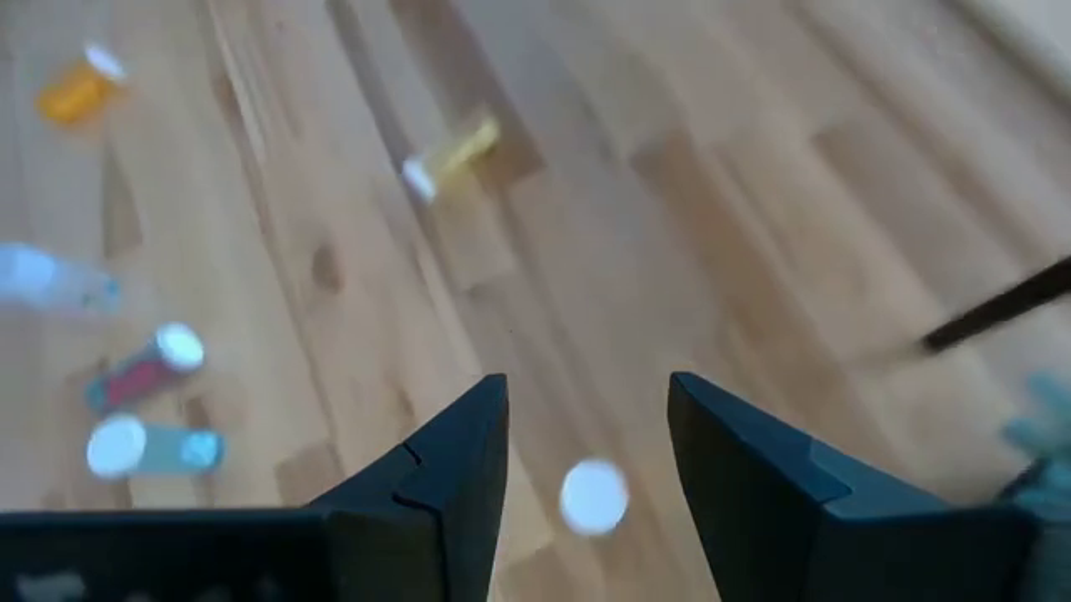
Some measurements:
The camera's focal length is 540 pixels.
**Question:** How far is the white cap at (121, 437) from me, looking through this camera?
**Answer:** 26.2 cm.

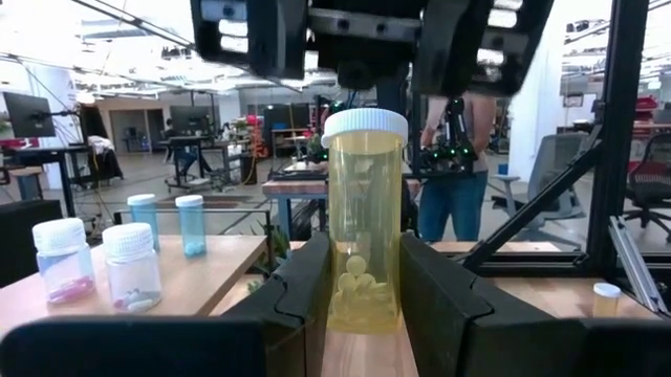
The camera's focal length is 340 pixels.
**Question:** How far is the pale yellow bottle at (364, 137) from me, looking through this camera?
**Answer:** 10.2 cm.

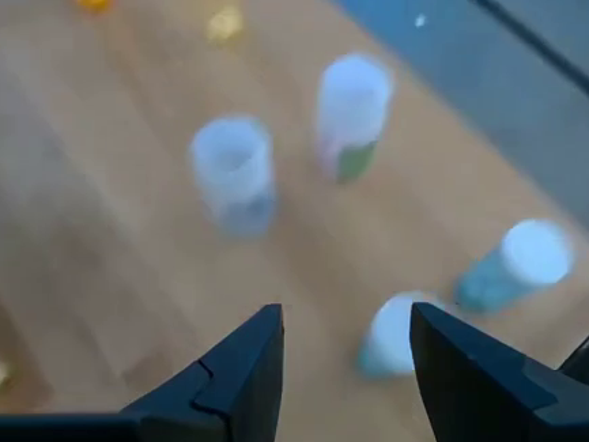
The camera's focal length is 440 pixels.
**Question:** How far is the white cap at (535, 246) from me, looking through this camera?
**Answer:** 16.9 cm.

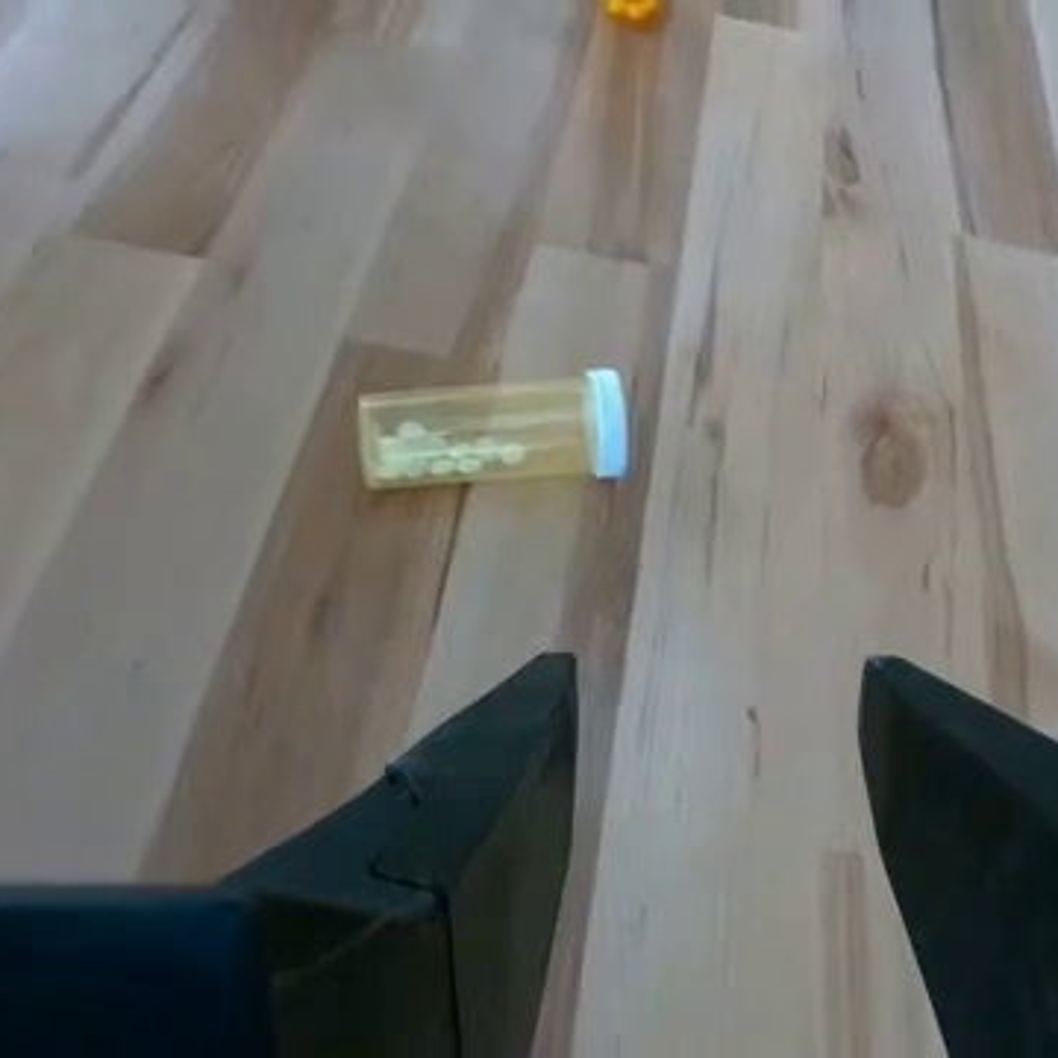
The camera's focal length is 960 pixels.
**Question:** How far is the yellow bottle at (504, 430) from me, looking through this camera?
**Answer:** 24.4 cm.

